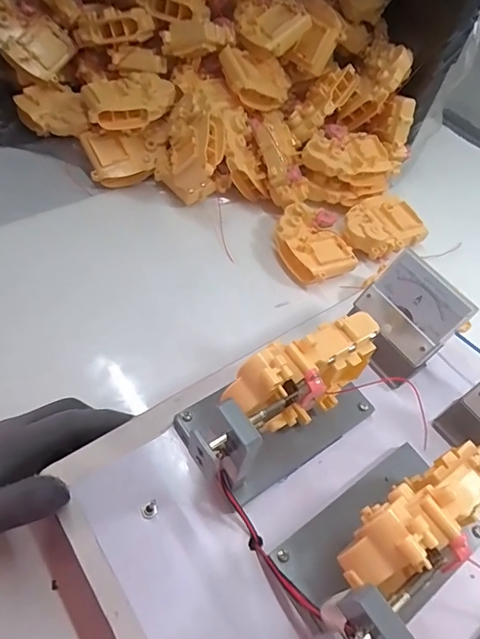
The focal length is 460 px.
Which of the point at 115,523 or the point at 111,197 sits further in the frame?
the point at 111,197

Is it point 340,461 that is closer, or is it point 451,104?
point 340,461

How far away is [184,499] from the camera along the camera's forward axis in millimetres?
274

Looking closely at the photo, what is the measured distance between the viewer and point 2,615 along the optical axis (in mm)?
286

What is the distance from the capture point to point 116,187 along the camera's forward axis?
51.7cm

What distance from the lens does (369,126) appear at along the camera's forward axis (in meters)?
0.548

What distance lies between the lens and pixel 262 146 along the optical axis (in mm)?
486

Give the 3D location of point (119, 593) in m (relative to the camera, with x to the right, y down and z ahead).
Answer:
(-0.063, 0.144, 0.241)

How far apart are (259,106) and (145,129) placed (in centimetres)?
13.6

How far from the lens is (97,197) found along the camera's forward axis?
50.3 cm

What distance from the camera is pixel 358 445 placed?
12.15 inches

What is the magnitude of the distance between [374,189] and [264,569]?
42.4 centimetres

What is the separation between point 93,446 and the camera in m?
0.283

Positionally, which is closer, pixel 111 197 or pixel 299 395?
pixel 299 395

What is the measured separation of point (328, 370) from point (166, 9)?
46.3 centimetres

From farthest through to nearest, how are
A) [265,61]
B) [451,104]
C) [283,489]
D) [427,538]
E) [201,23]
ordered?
[451,104]
[265,61]
[201,23]
[283,489]
[427,538]

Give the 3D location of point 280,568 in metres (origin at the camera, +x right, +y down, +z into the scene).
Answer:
(0.022, 0.136, 0.252)

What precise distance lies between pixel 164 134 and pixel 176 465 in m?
0.373

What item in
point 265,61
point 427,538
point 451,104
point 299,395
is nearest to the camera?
point 427,538

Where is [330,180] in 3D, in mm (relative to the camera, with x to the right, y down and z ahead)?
(105, -160, 531)

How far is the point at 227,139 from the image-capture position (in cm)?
47.8

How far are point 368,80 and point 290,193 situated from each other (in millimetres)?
169

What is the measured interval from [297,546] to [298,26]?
0.510 m
